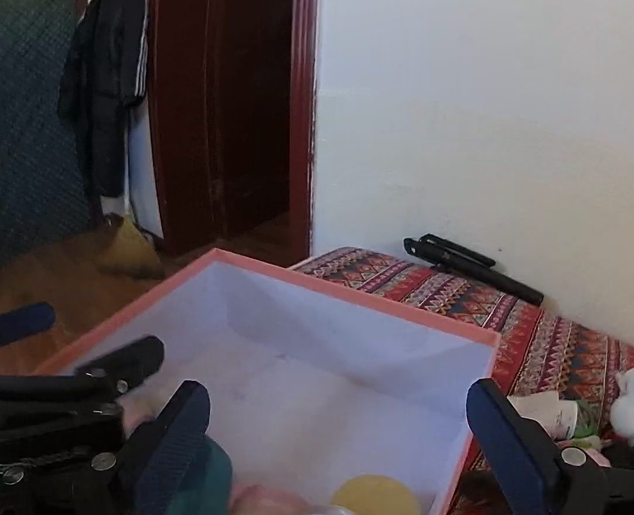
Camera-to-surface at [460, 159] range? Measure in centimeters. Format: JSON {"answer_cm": 72.8}
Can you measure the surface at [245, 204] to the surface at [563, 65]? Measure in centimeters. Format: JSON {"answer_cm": 150.8}
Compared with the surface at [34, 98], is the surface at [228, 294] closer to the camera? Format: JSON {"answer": true}
